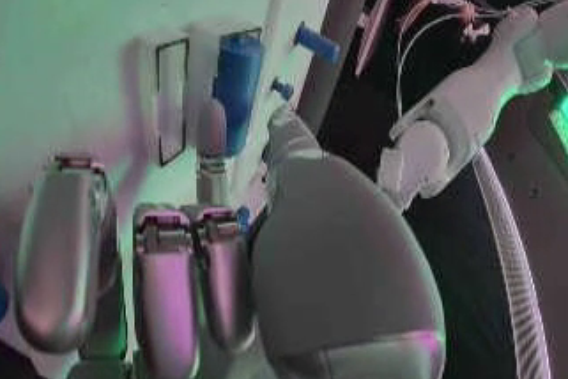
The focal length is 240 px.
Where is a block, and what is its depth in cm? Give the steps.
Position in the image: (237, 85)
Endpoints: (212, 88), (256, 95)
Size in pixels = √((256 − 212)² + (95 − 88)²) = 45 px
True size ≈ 2.4 cm
Distance from the camera = focal length × true size / size in pixels = 240 × 2.4 / 45 = 12.8 cm
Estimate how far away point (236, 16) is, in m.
0.136
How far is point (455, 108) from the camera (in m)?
0.271
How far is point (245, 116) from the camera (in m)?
0.136
